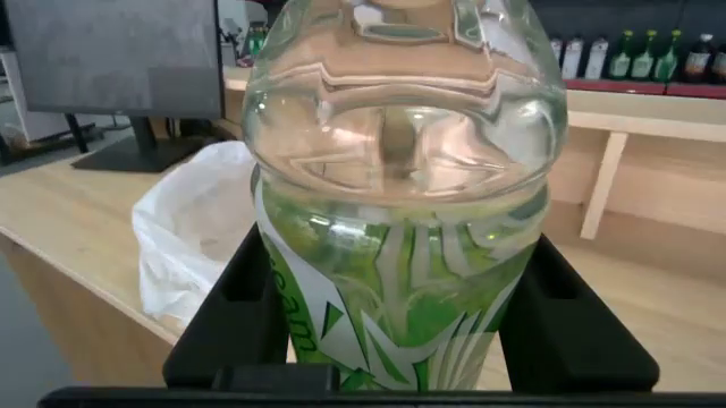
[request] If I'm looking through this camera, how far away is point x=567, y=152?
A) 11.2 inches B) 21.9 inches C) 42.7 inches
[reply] B) 21.9 inches
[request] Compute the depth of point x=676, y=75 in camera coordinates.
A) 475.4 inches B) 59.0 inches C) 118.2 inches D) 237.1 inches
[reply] B) 59.0 inches
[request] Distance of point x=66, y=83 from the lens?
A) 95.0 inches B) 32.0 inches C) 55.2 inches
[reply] B) 32.0 inches
